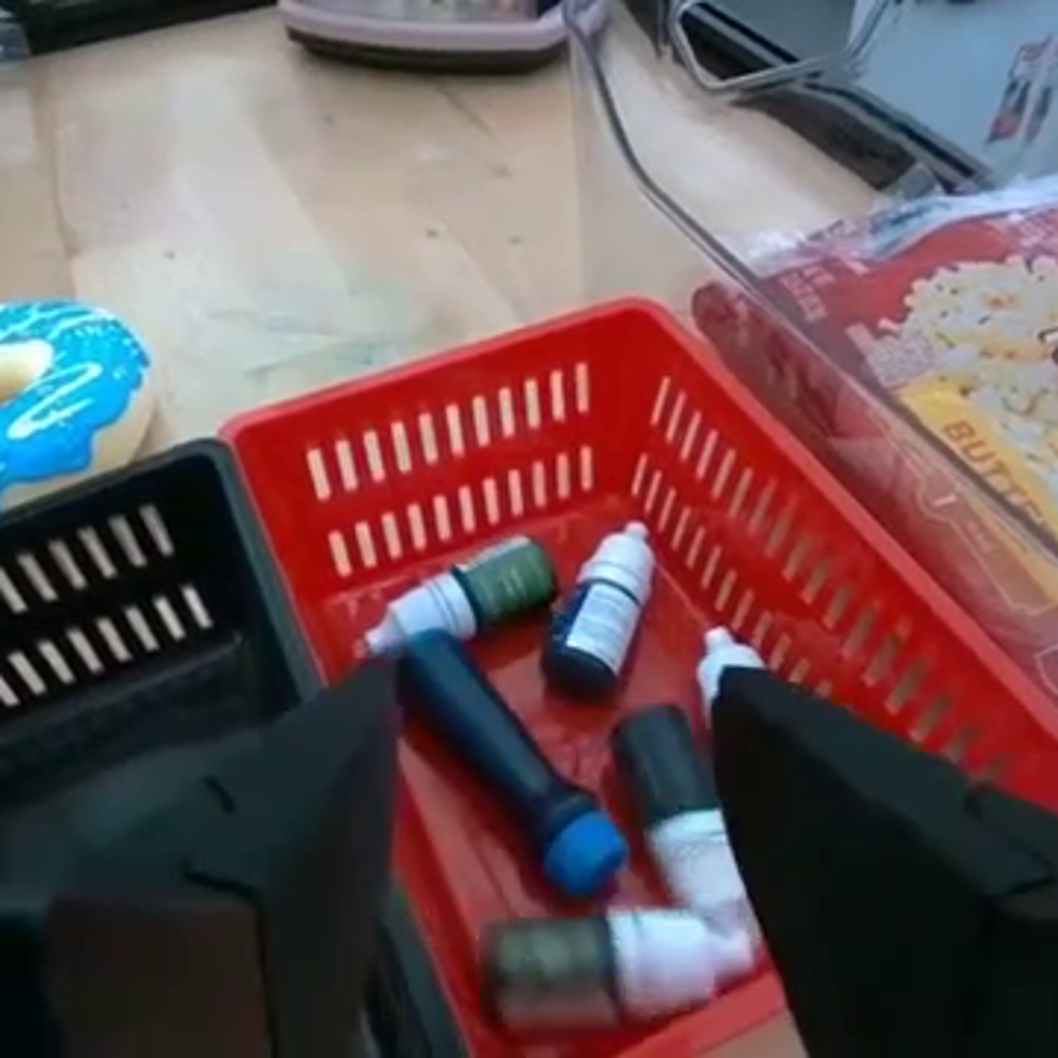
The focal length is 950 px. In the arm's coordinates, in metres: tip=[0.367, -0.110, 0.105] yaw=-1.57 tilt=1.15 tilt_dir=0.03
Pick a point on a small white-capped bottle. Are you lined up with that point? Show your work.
Small white-capped bottle: at (615, 968)
Going straight down, the gripper lands at: (553, 979)
Error right in the image ≈ 0.011 m
Error up in the image ≈ 0.002 m
Image right, in the arm's axes = (cos(yaw), sin(yaw)) = (cos(-1.57), sin(-1.57)) = (0.001, -1.000)
Image up, in the arm's axes = (-sin(yaw), cos(yaw)) = (1.000, 0.001)
Move = error right · image right + error up · image up = 0.011 · (0.001, -1.000) + 0.002 · (1.000, 0.001) = (0.002, -0.011) m
New position = tip + move = (0.367, -0.110) + (0.002, -0.011) = (0.369, -0.121) m
Length of the move = √(0.002² + (-0.011)²) = 0.011 m
Lined up (within 0.02 m)? 0.011 < 0.02, so yes
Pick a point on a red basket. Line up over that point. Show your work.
Red basket: at (577, 427)
Going straight down, the gripper lands at: (553, 979)
Error right in the image ≈ 0.015 m
Error up in the image ≈ 0.132 m
Image right, in the arm's axes = (cos(yaw), sin(yaw)) = (cos(-1.57), sin(-1.57)) = (0.001, -1.000)
Image up, in the arm's axes = (-sin(yaw), cos(yaw)) = (1.000, 0.001)
Move = error right · image right + error up · image up = 0.015 · (0.001, -1.000) + 0.132 · (1.000, 0.001) = (0.132, -0.015) m
New position = tip + move = (0.367, -0.110) + (0.132, -0.015) = (0.499, -0.125) m
Length of the move = √(0.132² + (-0.015)²) = 0.133 m
Already lined up (within 0.02 m)? 0.133 ≥ 0.02, so no
